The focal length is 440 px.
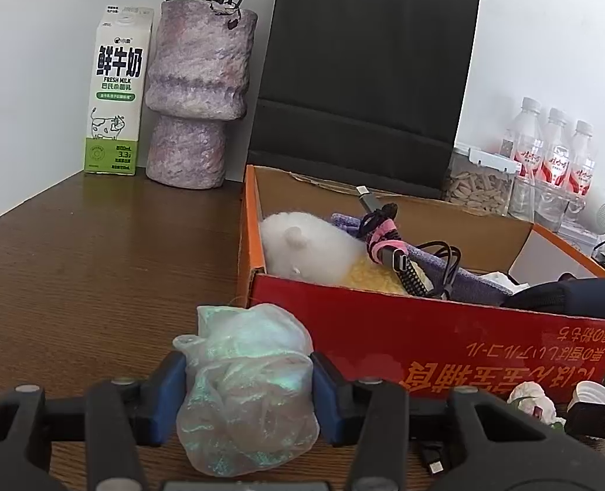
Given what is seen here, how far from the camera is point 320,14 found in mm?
485

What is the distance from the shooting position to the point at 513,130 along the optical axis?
2.003ft

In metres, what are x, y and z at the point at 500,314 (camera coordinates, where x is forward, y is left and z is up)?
(0.211, -0.105, -0.035)

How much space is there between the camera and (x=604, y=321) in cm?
22.7

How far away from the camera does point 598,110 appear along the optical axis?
632mm

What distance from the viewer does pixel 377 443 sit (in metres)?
0.074

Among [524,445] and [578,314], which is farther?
[578,314]

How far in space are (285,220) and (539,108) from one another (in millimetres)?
534

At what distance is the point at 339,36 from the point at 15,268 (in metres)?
0.437

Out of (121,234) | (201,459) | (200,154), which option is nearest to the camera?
(201,459)

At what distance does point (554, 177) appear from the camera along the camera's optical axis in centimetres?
61.9

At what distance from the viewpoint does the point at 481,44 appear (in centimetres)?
59.6

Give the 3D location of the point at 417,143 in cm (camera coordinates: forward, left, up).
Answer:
(53.6, -14.8, 12.8)

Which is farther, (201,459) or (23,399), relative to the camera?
(201,459)

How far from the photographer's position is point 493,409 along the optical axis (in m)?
0.087

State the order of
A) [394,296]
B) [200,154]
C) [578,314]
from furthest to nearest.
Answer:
1. [200,154]
2. [578,314]
3. [394,296]

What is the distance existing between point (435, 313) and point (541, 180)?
0.544 metres

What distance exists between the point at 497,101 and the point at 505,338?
536 millimetres

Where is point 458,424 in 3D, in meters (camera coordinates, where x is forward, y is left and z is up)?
(0.082, -0.033, -0.037)

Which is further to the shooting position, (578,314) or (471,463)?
(578,314)

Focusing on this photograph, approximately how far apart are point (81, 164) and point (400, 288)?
0.587 metres

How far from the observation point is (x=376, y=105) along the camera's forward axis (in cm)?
52.2

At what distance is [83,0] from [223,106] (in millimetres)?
322
